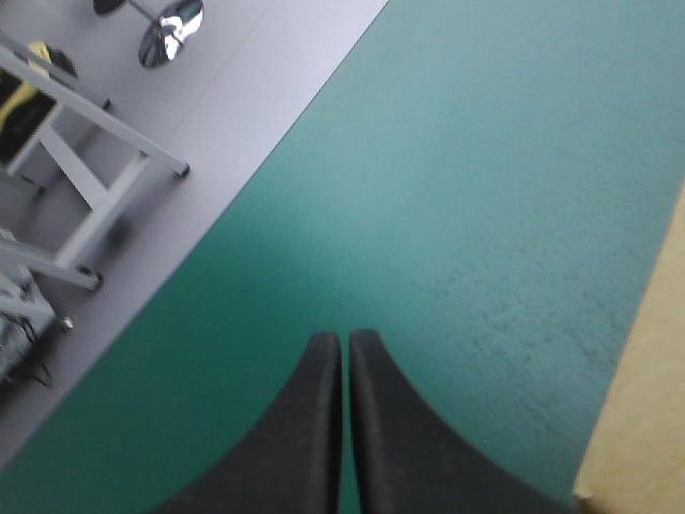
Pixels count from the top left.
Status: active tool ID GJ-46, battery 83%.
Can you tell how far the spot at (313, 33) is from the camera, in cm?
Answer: 201.8 cm
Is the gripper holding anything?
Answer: No, nothing is visible in its grip.
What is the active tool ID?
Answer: GJ-46
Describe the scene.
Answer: A plain green surface fills most of the view, with part of a tan object at the right edge and a dark, pointed gripper reaching in from the bottom. At the upper left, beyond the surface's edge, there is a grey floor with pale metal framework, a shiny rounded metal item and something yellow and black.
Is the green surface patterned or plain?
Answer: It is plain, with no obvious pattern.
